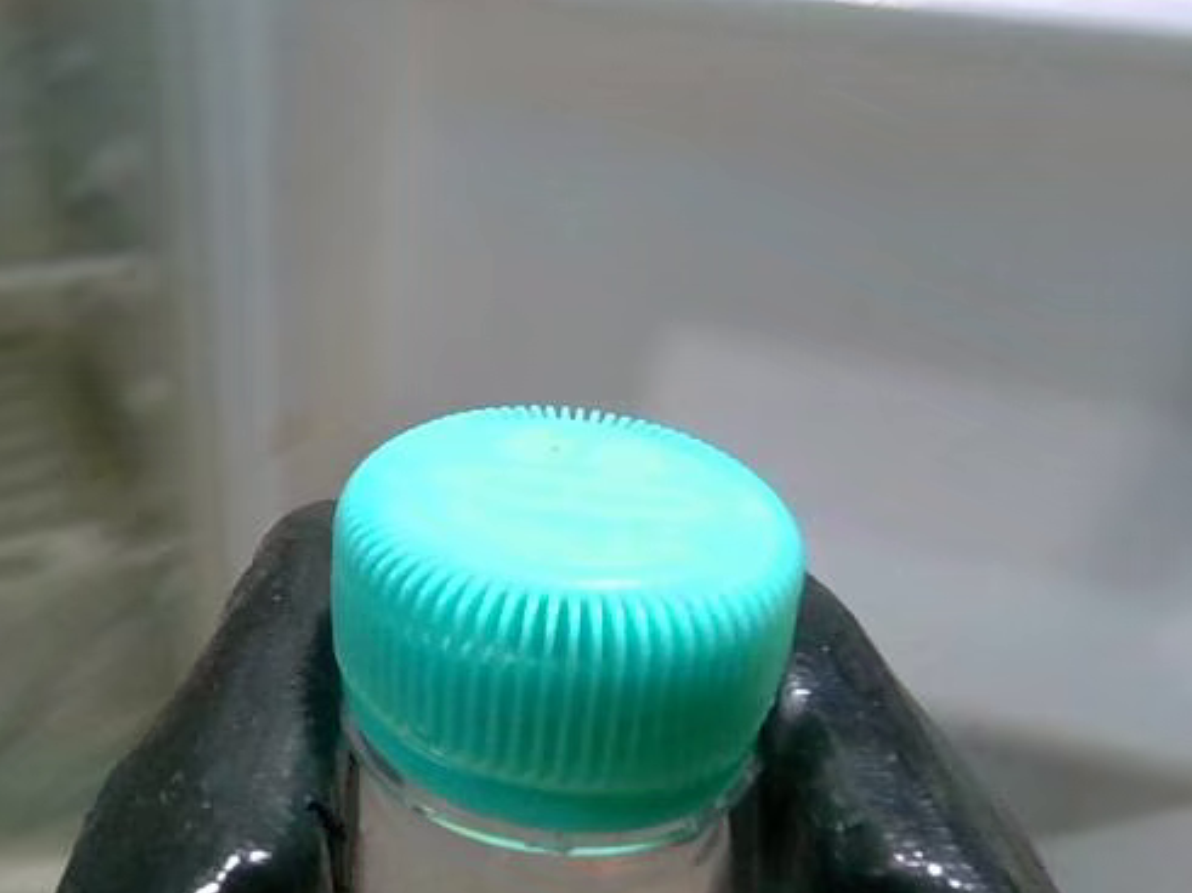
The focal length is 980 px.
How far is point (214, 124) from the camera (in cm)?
34.9
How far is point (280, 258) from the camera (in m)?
0.390
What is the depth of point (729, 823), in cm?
6.8
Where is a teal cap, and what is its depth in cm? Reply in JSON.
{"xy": [569, 603], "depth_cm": 5.8}
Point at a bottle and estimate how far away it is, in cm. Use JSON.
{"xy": [557, 763], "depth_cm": 6.0}
